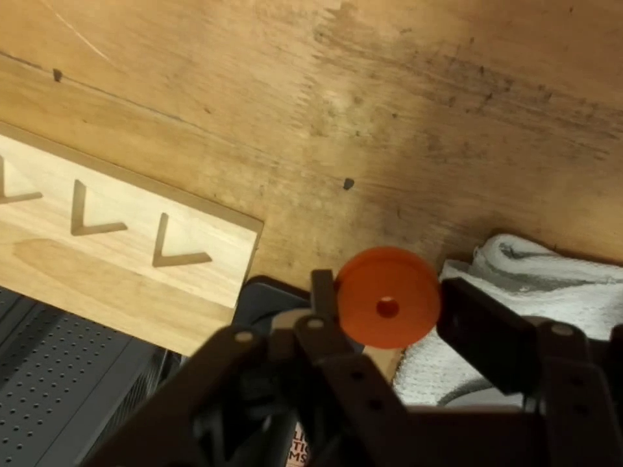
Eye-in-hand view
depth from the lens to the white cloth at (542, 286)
23 centimeters
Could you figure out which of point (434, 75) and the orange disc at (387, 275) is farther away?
point (434, 75)
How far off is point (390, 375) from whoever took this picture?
28 centimeters
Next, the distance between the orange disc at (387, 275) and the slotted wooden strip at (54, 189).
19 centimeters
